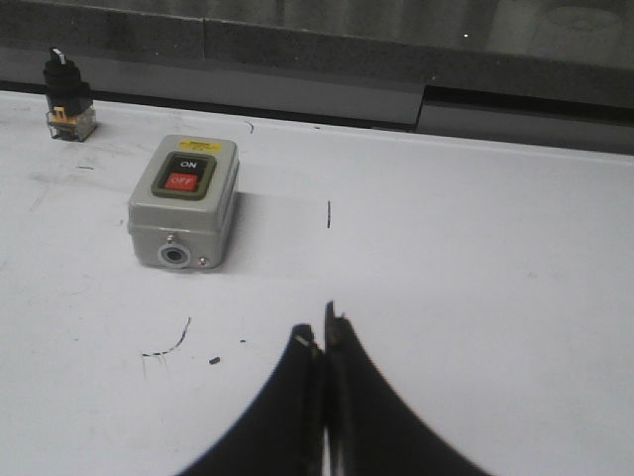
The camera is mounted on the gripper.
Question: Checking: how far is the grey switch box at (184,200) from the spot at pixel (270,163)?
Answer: 0.160 m

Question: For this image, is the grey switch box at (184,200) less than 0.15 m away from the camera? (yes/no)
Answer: no

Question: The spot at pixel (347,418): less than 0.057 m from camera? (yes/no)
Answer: no

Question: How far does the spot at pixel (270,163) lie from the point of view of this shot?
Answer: 0.452 m

